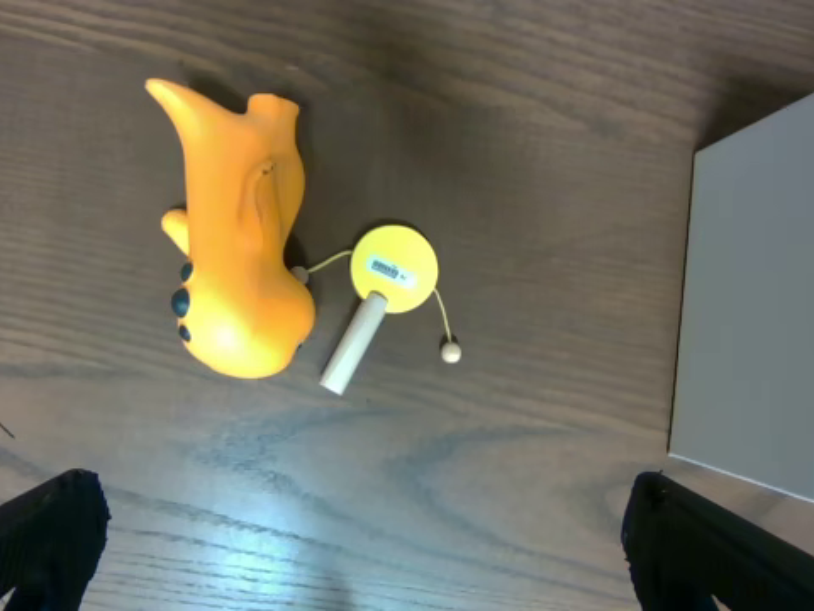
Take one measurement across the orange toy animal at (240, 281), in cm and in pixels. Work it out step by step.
True size ~ 13.1 cm
Edge pixels: (223, 107), (250, 377)
Size in pixels = sqrt((250 - 223)**2 + (377 - 107)**2) = 271 px
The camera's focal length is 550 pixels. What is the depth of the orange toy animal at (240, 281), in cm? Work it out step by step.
Depth = focal length * true size / size in pixels = 550 * 13.1 / 271 = 26.6 cm
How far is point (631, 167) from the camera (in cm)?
33.6
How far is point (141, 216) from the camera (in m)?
0.32
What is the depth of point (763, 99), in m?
0.34
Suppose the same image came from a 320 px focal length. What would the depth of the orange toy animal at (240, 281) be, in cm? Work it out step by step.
Depth = focal length * true size / size in pixels = 320 * 13.1 / 271 = 15.5 cm
